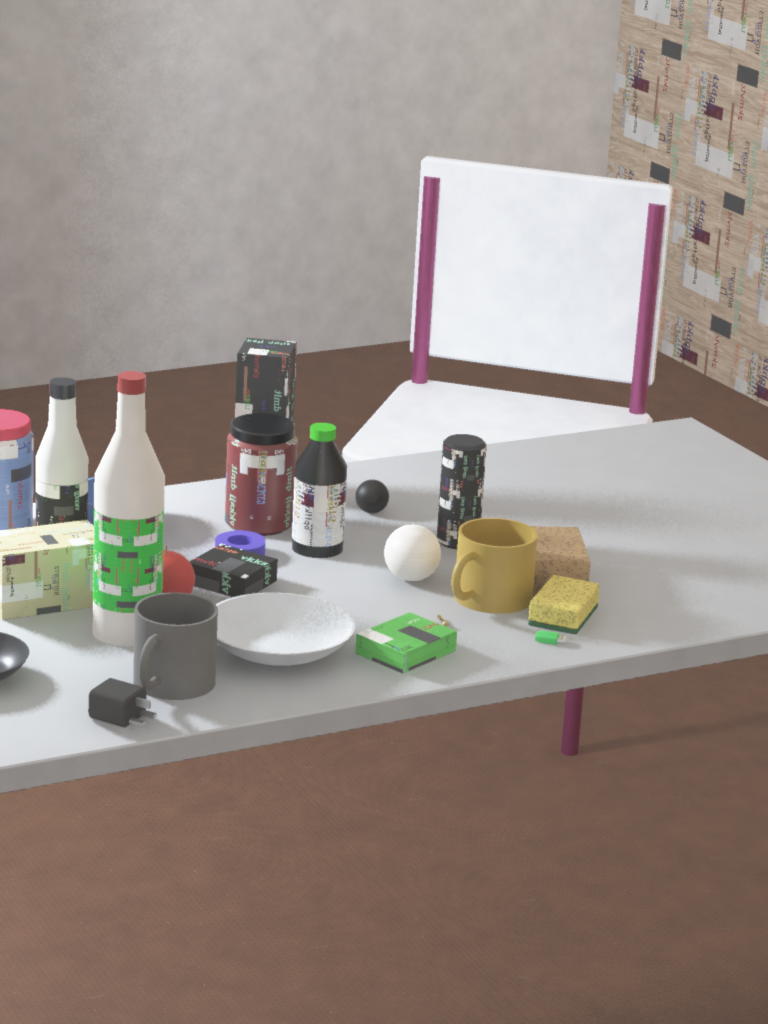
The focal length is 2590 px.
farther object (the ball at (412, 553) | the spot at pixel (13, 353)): the spot at pixel (13, 353)
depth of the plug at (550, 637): 9.5 feet
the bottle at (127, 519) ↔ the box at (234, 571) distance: 0.7 feet
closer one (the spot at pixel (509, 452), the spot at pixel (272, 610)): the spot at pixel (272, 610)
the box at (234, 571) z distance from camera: 9.8 feet
